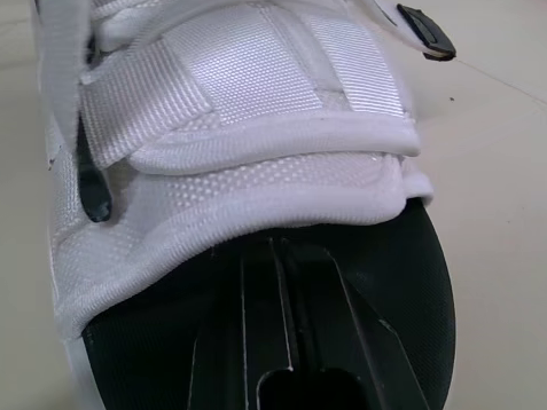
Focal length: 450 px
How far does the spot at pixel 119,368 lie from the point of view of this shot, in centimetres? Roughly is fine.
around 8 centimeters
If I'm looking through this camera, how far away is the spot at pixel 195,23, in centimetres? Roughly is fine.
around 10 centimeters
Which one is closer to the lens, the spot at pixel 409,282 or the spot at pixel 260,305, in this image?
the spot at pixel 260,305
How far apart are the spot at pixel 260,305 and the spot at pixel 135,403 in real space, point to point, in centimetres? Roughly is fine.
around 3 centimeters
